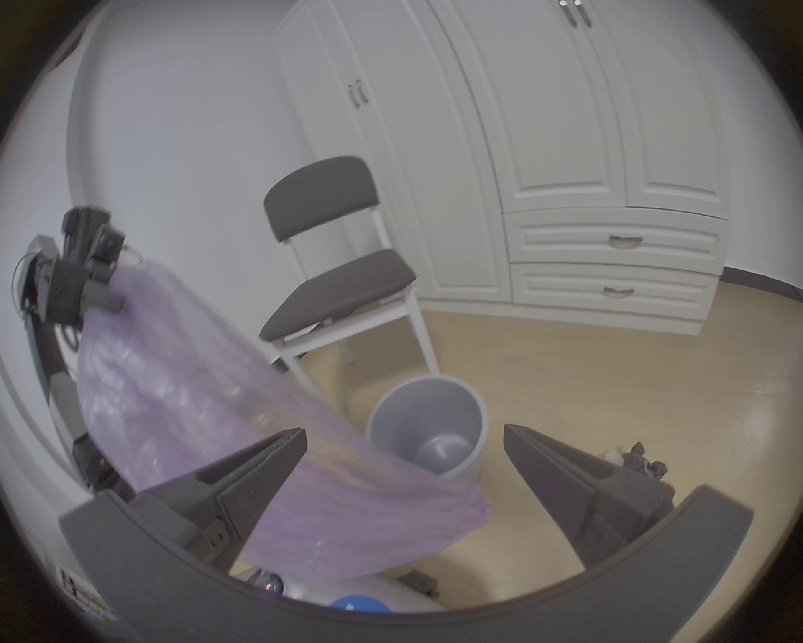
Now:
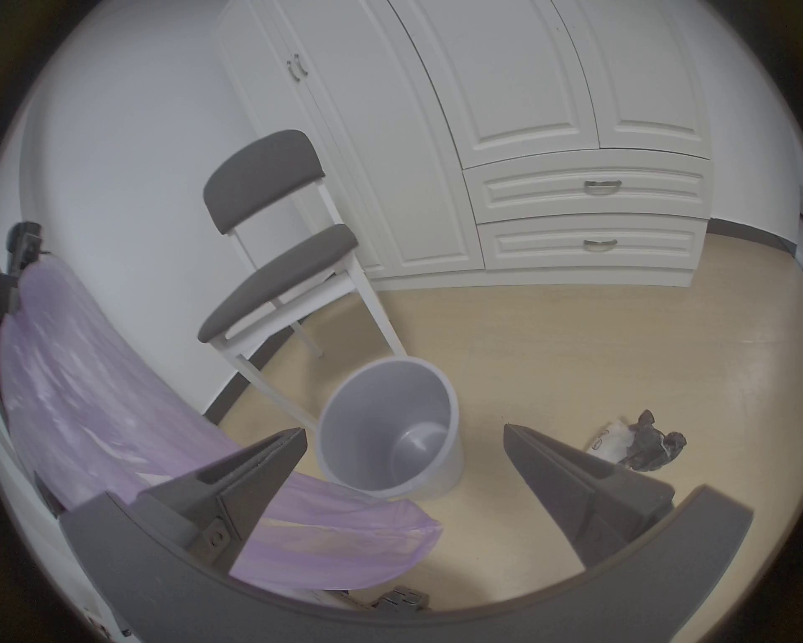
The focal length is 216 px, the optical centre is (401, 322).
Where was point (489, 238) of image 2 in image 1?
[519, 276]
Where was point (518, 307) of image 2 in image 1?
[539, 341]
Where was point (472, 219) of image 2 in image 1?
[506, 258]
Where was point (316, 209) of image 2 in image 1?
[362, 227]
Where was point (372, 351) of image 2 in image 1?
[405, 365]
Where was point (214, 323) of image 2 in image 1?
[276, 325]
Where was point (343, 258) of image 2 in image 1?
[405, 288]
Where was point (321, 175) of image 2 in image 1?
[376, 202]
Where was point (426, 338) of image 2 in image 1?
[453, 360]
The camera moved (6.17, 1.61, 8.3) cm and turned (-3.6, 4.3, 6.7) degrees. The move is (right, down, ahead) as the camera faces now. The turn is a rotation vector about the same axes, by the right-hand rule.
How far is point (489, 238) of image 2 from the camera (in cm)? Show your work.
Match in image 1: (519, 276)
Lens distortion: too large to triangulate
Estimated depth: about 68.3 cm
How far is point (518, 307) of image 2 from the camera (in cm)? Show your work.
Match in image 1: (539, 341)
Lens distortion: too large to triangulate
Estimated depth: about 68.3 cm
